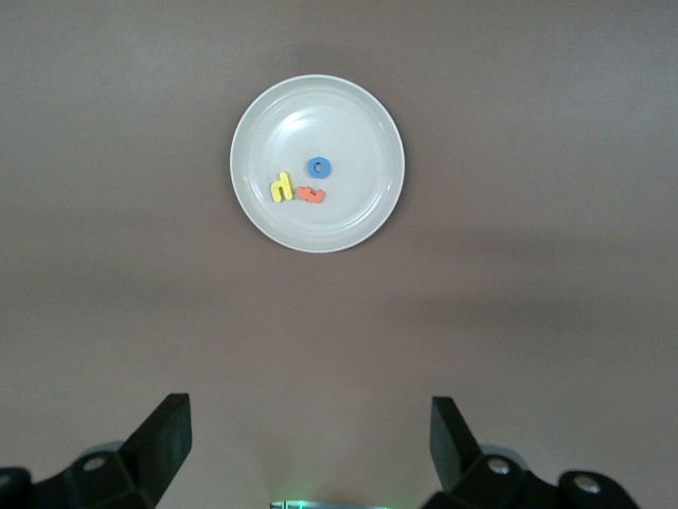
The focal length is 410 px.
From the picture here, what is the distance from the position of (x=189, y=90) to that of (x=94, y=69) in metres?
0.110

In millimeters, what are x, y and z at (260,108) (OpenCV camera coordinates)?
(-91, -164, 455)

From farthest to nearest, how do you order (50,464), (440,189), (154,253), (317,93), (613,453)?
(50,464), (613,453), (154,253), (440,189), (317,93)

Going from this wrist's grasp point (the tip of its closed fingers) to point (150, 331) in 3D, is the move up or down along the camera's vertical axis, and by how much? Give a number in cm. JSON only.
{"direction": "down", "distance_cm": 4.2}

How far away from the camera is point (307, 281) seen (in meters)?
0.526

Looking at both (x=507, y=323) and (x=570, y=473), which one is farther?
(x=507, y=323)

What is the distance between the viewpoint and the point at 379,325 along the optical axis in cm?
53.7

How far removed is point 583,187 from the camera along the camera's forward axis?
0.482m

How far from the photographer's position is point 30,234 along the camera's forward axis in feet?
1.714

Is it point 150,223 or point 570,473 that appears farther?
point 150,223

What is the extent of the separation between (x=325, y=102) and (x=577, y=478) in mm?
435

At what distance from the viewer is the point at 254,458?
1.977 ft

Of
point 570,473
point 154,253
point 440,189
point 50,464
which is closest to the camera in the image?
point 570,473

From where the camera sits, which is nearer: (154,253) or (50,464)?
(154,253)

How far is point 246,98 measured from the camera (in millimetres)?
469

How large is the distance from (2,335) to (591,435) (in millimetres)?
832

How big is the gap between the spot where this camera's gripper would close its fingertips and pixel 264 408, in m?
0.454

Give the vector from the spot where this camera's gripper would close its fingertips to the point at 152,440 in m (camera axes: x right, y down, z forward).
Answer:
(-0.045, -0.006, -0.045)

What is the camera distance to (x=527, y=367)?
545 millimetres

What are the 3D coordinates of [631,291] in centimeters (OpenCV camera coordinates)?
(36.7, 4.4, 51.3)

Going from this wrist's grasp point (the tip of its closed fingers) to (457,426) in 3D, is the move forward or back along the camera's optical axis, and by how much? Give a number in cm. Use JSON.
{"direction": "back", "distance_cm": 4.0}

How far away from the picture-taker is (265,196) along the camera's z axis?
1.617 ft

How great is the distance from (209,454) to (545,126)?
0.631 meters

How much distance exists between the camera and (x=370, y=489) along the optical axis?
610 millimetres

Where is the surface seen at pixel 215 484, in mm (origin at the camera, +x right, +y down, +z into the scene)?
(-192, 346, 618)

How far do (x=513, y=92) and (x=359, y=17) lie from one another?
0.622ft

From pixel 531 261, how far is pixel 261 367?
37.9cm
